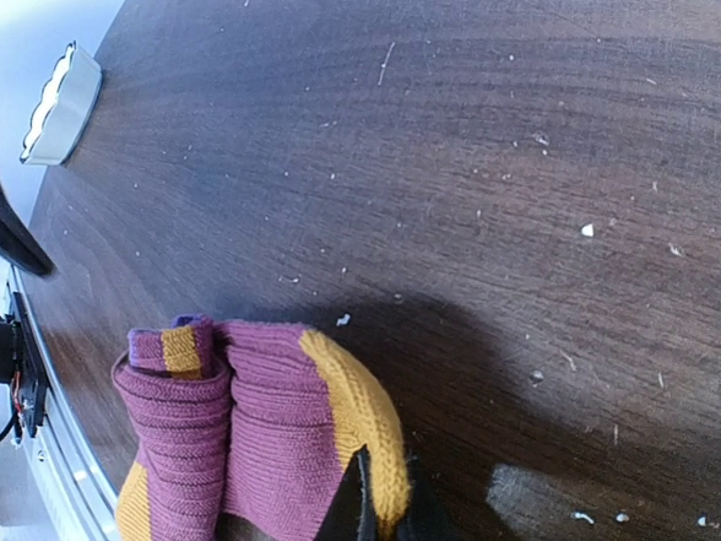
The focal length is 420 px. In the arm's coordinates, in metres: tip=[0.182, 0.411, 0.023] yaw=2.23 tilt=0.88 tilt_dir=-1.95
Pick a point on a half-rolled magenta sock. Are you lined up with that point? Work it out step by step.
Half-rolled magenta sock: pixel (169, 378)
Spot straight below the gripper: (406, 458)
Gap right in the image: about -0.062 m
Gap up in the image: about 0.020 m
Image right, in the arm's axes = (cos(yaw), sin(yaw)) = (cos(2.23), sin(2.23)) = (-0.612, 0.790)
Image up, in the arm's axes = (-sin(yaw), cos(yaw)) = (-0.790, -0.612)
Move = gap right * image right + gap up * image up = -0.062 * (-0.612, 0.790) + 0.020 * (-0.790, -0.612) = (0.022, -0.061) m
Target = tip + move = (0.182, 0.411) + (0.022, -0.061) = (0.204, 0.350) m
Length of the move = sqrt(0.022^2 + (-0.061)^2) = 0.065 m
Lined up (within 0.02 m)? 0.065 >= 0.02, so no
